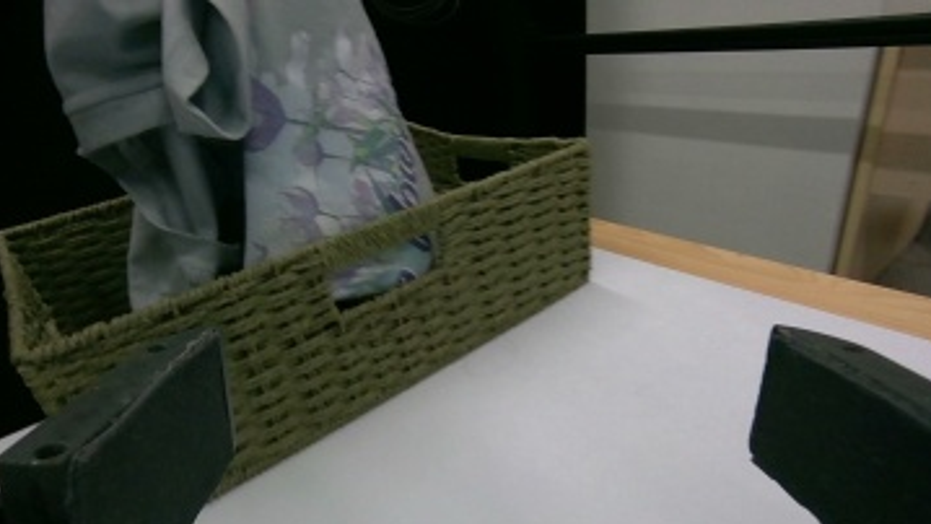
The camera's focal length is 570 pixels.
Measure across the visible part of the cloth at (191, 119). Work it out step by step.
True span ≈ 17.3 cm
Edge pixels: (83, 157), (379, 54)
Span in the image = √((379 - 83)² + (157 - 54)²) = 313 px
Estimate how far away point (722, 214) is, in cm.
150.8
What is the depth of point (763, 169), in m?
1.39
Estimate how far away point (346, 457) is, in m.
0.33
